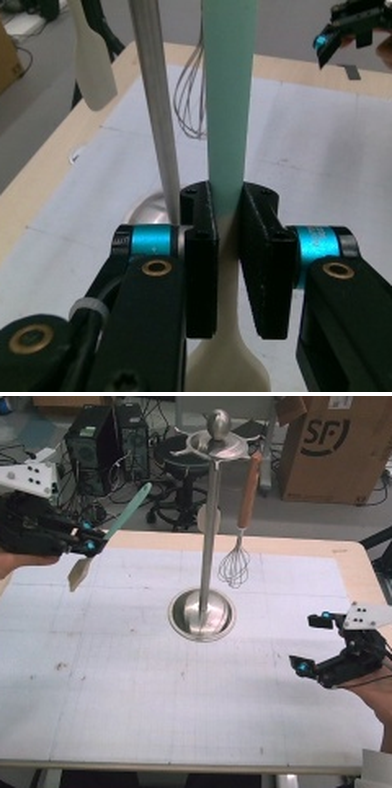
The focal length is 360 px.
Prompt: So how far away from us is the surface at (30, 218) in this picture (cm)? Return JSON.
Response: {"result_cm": 47.3}

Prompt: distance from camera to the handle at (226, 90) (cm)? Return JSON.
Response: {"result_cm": 8.3}

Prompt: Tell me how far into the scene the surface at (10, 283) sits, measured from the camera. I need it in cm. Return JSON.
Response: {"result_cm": 41.1}

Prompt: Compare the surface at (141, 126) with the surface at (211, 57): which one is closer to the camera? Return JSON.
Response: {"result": "surface at (211, 57)"}

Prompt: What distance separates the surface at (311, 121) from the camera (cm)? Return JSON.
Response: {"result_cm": 55.0}

